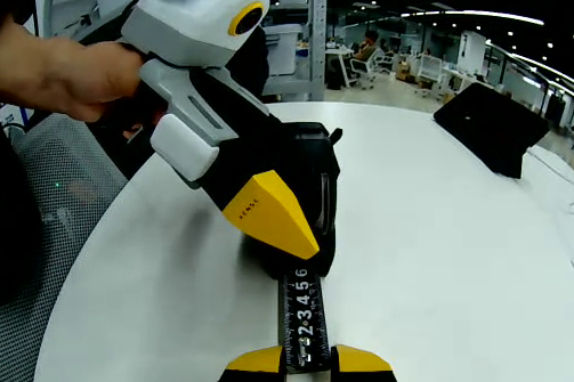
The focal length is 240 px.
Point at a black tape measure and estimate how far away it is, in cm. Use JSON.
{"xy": [302, 325], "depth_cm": 11.7}
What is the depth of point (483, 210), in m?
0.228
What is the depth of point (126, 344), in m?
0.119
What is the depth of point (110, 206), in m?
0.228
